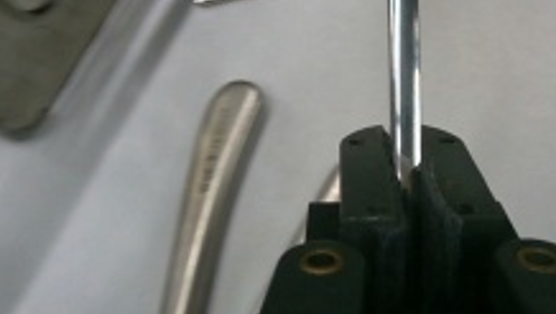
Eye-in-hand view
Input: What depth would a depth sensor at the camera report for point <200, 29>? Answer in a sentence.
Output: It's roughly 20.0cm from the lens.
Input: Is point <330, 105> more distant from the camera than 10cm? Return a boolean.
Output: True
Input: Length of the straight line joining point <314, 77> and point <146, 100>? Answer in a sentence.
Output: The distance is about 5.8cm.
Input: What depth would a depth sensor at the camera report for point <146, 100>? Tell me briefly.
Output: About 19.7cm from the camera.
Input: Could you estimate how far point <302, 223> is from the camera? Answer in a sentence.
Output: It's about 18.0cm away.
